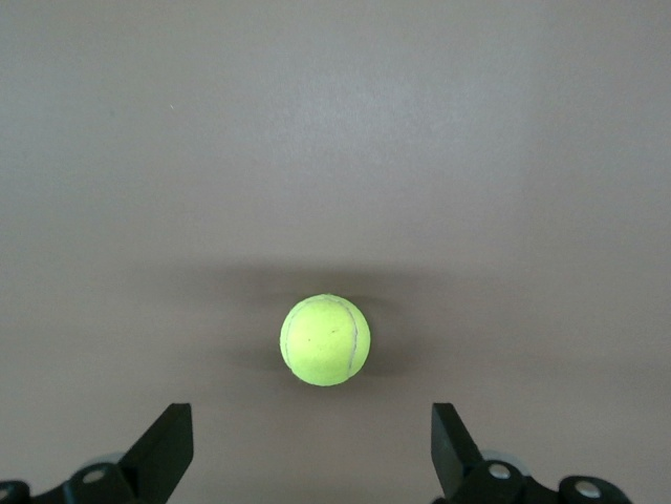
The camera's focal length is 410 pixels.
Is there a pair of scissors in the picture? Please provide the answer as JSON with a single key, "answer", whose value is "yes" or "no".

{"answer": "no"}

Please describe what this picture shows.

The picture shows a bright yellow-green tennis ball resting on a plain grey surface, with the two black fingers of a gripper visible at the lower corners.

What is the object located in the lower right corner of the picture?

It is a black gripper finger.

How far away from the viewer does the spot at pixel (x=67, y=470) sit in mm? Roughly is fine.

358 millimeters

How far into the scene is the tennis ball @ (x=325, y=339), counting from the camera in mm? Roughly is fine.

275 millimeters

